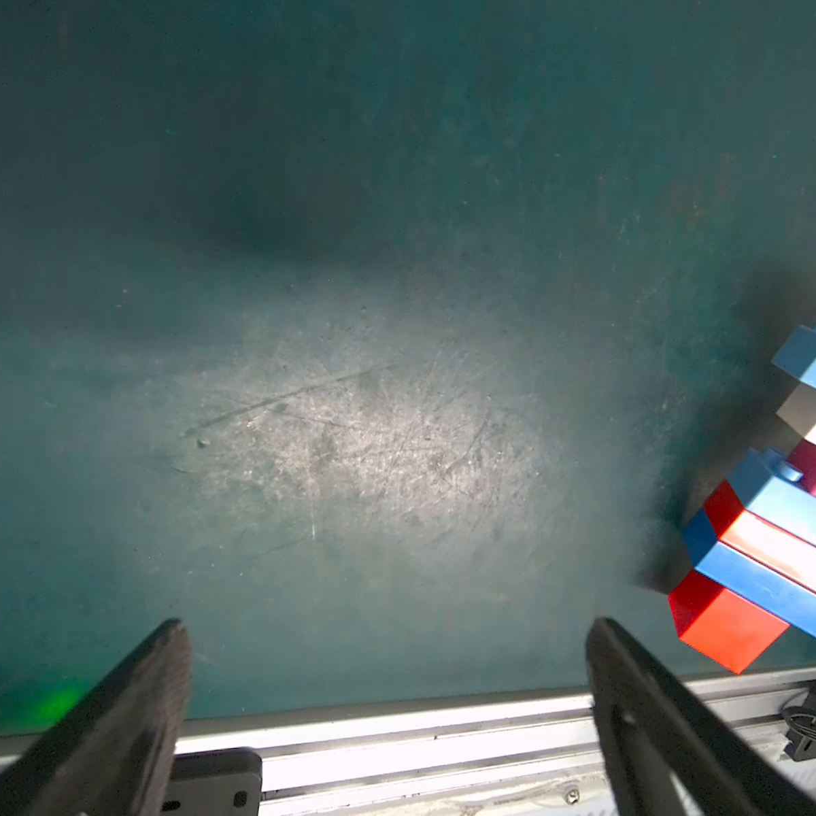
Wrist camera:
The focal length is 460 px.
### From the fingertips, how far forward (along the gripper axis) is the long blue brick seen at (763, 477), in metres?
Approximately 0.11 metres.

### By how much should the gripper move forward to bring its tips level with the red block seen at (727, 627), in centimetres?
10 centimetres along the approach axis.

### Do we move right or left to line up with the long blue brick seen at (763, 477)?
That's right.

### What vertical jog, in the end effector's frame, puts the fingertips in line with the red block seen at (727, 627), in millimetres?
The TCP, moving up or down in the gripper's frame to center on the red block seen at (727, 627), needs to go 115 millimetres down.

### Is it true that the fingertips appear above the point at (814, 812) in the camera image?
Yes.

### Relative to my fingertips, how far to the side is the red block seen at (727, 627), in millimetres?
Maybe 173 millimetres right.

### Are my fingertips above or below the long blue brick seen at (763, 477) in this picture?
In the picture, the fingertips are below the long blue brick seen at (763, 477).

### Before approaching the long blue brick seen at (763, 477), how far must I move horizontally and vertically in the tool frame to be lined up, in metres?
Move the gripper 0.17 metres right and 0.04 metres down.

